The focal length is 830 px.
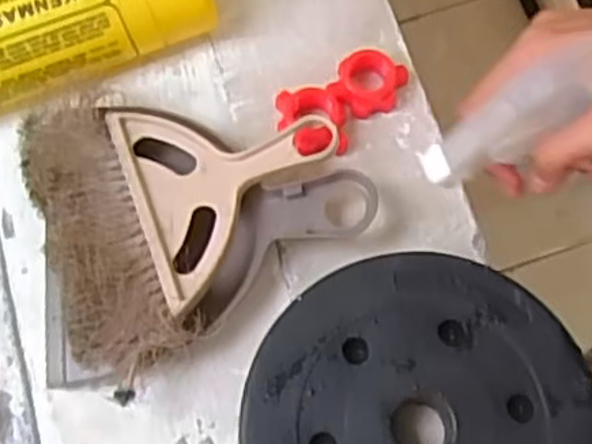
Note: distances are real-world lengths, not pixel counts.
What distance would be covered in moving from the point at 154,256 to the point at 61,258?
4.8 centimetres

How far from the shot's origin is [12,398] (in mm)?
460

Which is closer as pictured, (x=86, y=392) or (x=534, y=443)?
(x=534, y=443)

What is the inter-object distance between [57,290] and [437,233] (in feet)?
0.70

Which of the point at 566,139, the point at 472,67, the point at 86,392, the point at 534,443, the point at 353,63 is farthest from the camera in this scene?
the point at 472,67

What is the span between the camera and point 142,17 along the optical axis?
48.2cm

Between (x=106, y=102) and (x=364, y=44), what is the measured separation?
0.16 metres

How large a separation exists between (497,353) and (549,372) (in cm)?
2.8

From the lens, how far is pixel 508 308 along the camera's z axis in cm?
43.7

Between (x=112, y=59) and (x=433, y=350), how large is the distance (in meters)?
0.26

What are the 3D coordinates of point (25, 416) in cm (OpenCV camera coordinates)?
(-14.8, 10.6, 45.8)

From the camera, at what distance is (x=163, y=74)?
1.699 ft

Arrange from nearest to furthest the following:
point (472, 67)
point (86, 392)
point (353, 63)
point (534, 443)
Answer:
point (534, 443) < point (86, 392) < point (353, 63) < point (472, 67)

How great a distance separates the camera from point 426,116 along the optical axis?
0.51 metres

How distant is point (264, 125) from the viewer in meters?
0.51

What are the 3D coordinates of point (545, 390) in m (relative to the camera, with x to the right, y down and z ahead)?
(0.128, 0.086, 0.422)

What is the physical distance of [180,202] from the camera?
1.514 ft

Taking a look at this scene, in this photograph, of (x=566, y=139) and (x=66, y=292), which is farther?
(x=66, y=292)

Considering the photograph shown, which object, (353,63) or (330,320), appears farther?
(353,63)

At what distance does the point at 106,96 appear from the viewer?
1.621ft

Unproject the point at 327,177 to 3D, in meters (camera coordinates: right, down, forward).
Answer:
(0.018, -0.025, 0.468)

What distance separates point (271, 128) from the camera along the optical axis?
507 millimetres

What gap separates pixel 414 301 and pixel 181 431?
144mm
